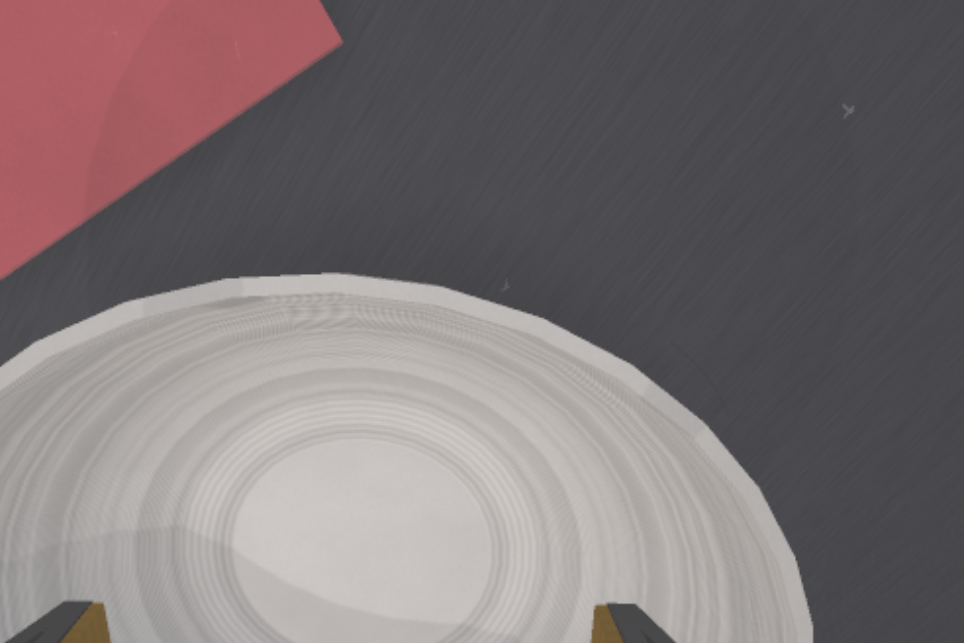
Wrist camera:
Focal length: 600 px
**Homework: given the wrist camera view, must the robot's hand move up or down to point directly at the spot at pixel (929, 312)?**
Up.

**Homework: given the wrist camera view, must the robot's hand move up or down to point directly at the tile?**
Up.

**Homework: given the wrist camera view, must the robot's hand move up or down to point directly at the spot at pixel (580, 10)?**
Up.

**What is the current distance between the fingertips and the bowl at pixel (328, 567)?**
Around 97mm.

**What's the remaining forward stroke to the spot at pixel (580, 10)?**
Around 85mm.

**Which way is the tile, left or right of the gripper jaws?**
Left.

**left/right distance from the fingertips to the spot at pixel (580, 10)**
48mm to the right.

